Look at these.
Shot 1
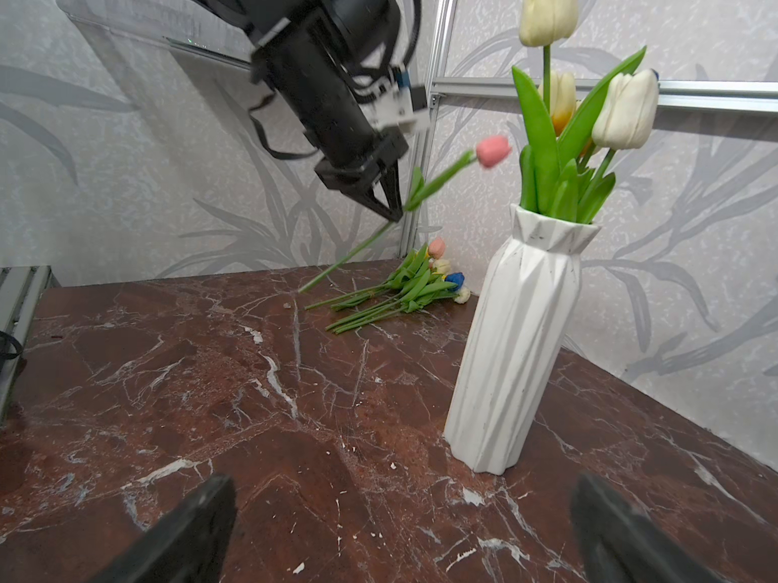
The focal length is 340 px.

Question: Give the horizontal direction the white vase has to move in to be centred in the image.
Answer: left

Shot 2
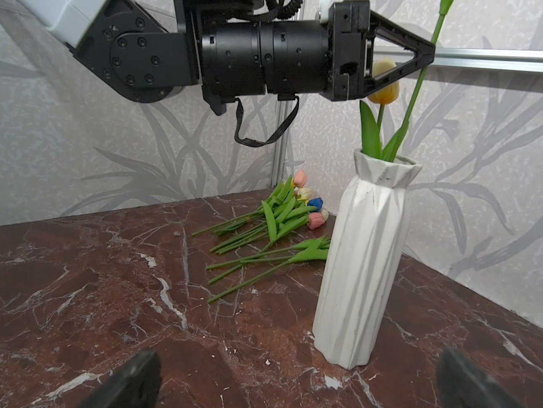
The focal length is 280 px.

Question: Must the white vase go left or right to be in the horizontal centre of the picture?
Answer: left

